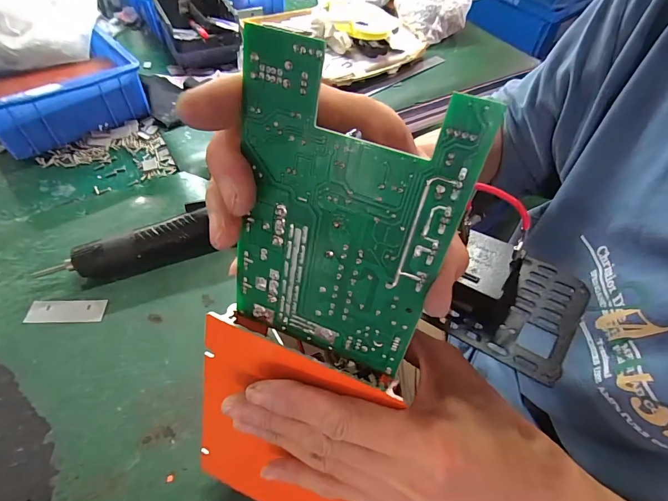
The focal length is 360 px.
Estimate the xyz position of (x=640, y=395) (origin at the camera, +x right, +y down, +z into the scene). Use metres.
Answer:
(0.189, 0.089, 0.218)

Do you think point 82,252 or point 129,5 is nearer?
point 82,252

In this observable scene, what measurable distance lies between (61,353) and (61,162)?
283 millimetres

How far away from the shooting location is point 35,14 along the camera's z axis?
0.548m

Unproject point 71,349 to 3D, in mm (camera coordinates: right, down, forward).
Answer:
(-244, 92, 339)

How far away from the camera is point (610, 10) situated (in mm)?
244

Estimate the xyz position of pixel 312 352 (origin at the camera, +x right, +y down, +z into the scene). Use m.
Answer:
(-0.011, 0.052, 0.184)

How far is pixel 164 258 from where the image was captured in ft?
1.298

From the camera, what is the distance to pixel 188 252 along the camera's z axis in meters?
0.403

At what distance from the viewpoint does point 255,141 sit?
5.53 inches

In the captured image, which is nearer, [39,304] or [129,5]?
[39,304]

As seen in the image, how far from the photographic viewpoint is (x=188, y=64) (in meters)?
0.630

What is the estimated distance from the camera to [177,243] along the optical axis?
395 millimetres

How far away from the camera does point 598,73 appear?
259 mm

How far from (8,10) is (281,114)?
67.5 cm

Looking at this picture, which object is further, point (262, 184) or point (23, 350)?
point (23, 350)

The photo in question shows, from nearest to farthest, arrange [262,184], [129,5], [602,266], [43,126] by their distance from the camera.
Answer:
[262,184], [602,266], [43,126], [129,5]

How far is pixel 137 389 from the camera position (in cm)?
32.2

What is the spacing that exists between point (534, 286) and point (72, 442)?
0.360 meters

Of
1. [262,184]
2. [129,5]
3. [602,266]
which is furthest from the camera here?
[129,5]

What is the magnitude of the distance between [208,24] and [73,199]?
362mm

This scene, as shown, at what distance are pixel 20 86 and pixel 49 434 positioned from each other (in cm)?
47.7
